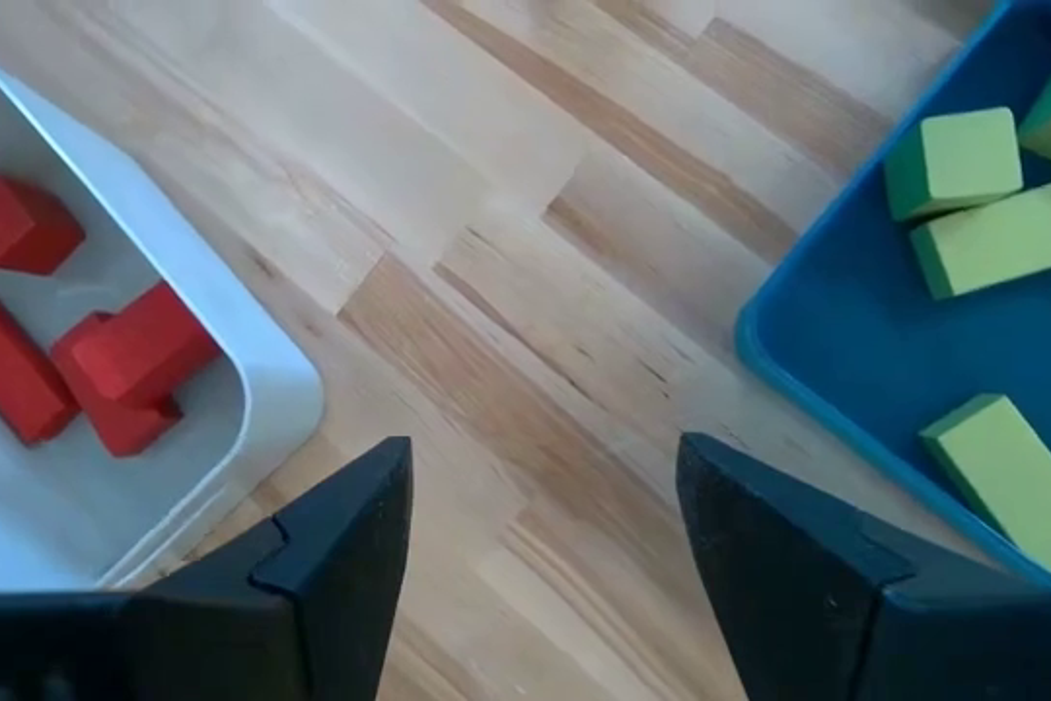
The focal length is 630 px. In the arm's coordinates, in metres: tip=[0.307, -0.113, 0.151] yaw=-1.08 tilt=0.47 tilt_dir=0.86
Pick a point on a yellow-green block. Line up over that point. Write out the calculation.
Yellow-green block: pixel (983, 444)
Going straight down, the gripper lands at: (585, 425)
Gap right in the picture ≈ 0.145 m
Gap up in the picture ≈ -0.006 m
Picture right, in the arm's axes = (cos(yaw), sin(yaw)) = (cos(-1.08), sin(-1.08)) = (0.471, -0.882)
Picture up, in the arm's axes = (-sin(yaw), cos(yaw)) = (0.882, 0.471)
Move = gap right × picture right + gap up × picture up = 0.145 × (0.471, -0.882) + (-0.006) × (0.882, 0.471) = (0.063, -0.131) m
Goal = tip + move = (0.307, -0.113) + (0.063, -0.131) = (0.370, -0.244) m
Distance to move = √(0.063² + (-0.131)²) = 0.145 m
Already lined up (within 0.02 m)? 0.145 ≥ 0.02, so no
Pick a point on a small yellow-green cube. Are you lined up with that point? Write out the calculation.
Small yellow-green cube: pixel (954, 162)
Going straight down, the gripper lands at: (585, 425)
Gap right in the picture ≈ 0.130 m
Gap up in the picture ≈ 0.093 m
Picture right, in the arm's axes = (cos(yaw), sin(yaw)) = (cos(-1.08), sin(-1.08)) = (0.471, -0.882)
Picture up, in the arm's axes = (-sin(yaw), cos(yaw)) = (0.882, 0.471)
Move = gap right × picture right + gap up × picture up = 0.130 × (0.471, -0.882) + 0.093 × (0.882, 0.471) = (0.143, -0.071) m
Goal = tip + move = (0.307, -0.113) + (0.143, -0.071) = (0.450, -0.184) m
Distance to move = √(0.143² + (-0.071)²) = 0.160 m
Lined up (within 0.02 m)? 0.160 ≥ 0.02, so no
